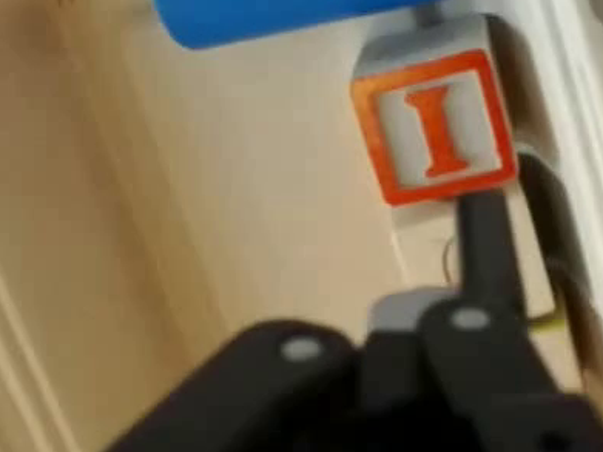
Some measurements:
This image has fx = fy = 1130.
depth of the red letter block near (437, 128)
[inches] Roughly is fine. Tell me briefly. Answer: From the viewpoint of this photo, the red letter block near (437, 128) is 9 in away.
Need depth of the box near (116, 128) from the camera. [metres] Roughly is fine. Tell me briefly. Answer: The z-distance from the camera to the box near (116, 128) is 0.28 m.
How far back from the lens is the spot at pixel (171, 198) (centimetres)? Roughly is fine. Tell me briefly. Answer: From the lens, the spot at pixel (171, 198) is about 29 cm away.
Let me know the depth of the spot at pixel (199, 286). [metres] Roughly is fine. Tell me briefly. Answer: The camera is separated from the spot at pixel (199, 286) by 0.30 m.
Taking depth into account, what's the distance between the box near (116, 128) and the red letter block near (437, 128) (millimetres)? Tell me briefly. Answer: Between the box near (116, 128) and the red letter block near (437, 128), the distance is 86 mm.
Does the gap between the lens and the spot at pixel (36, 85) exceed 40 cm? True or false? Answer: false
